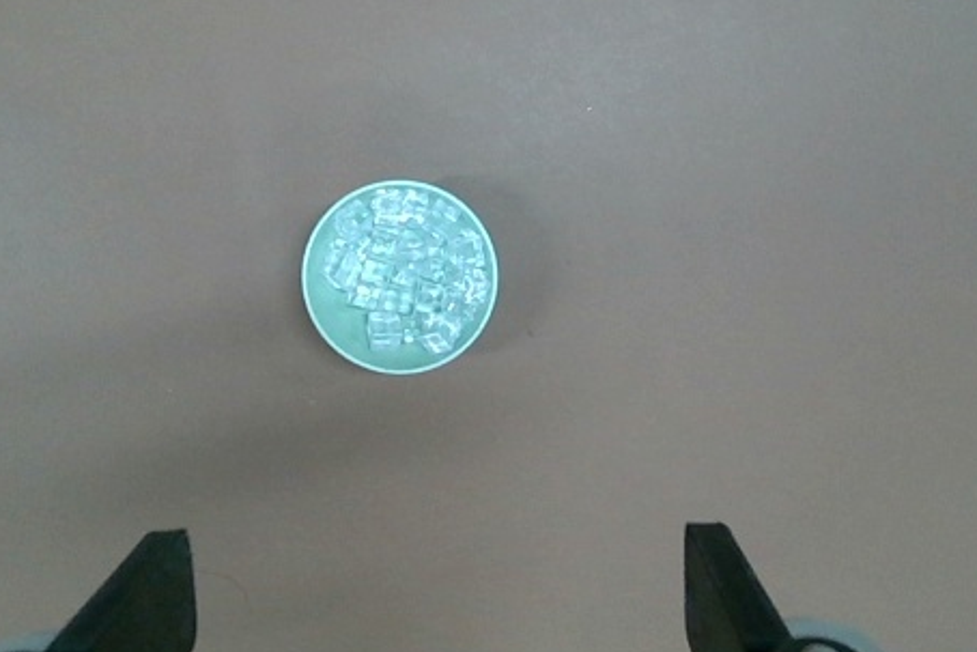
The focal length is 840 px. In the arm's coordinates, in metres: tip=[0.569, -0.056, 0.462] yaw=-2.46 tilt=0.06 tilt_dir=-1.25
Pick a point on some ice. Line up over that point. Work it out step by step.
Ice: pixel (384, 326)
Spot straight below the gripper: (462, 285)
Error right in the picture ≈ -0.056 m
Error up in the picture ≈ -0.028 m
Picture right, in the arm's axes = (cos(yaw), sin(yaw)) = (cos(-2.46), sin(-2.46)) = (-0.777, -0.630)
Picture up, in the arm's axes = (-sin(yaw), cos(yaw)) = (0.630, -0.777)
Move = error right × picture right + error up × picture up = -0.056 × (-0.777, -0.630) + (-0.028) × (0.630, -0.777) = (0.026, 0.057) m
Goal = tip + move = (0.569, -0.056) + (0.026, 0.057) = (0.595, 0.001) m
Length of the move = √(0.026² + 0.057²) = 0.063 m
Lined up already (within 0.02 m)? 0.063 ≥ 0.02, so no
